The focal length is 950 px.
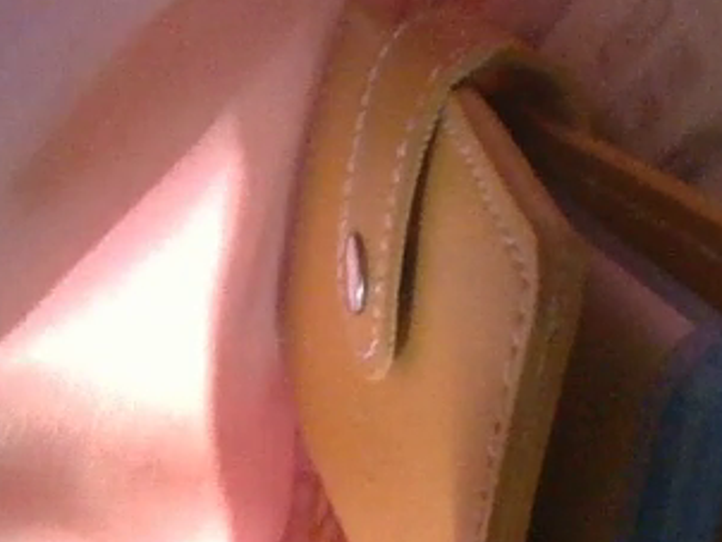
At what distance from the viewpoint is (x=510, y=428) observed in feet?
0.223

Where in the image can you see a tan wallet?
(457, 383)

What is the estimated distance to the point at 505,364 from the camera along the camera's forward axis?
0.231 ft

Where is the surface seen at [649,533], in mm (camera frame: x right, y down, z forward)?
(24, 22, 77)

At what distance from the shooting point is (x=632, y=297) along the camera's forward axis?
7.7 centimetres

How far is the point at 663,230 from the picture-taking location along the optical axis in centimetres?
8.2

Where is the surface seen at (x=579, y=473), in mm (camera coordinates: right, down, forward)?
(20, 18, 84)

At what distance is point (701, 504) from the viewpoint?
7.5 cm

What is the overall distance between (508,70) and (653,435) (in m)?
0.041

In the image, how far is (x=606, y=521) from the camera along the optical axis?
80 mm

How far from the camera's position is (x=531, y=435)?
6.8 centimetres

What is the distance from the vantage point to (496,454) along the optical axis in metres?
0.071
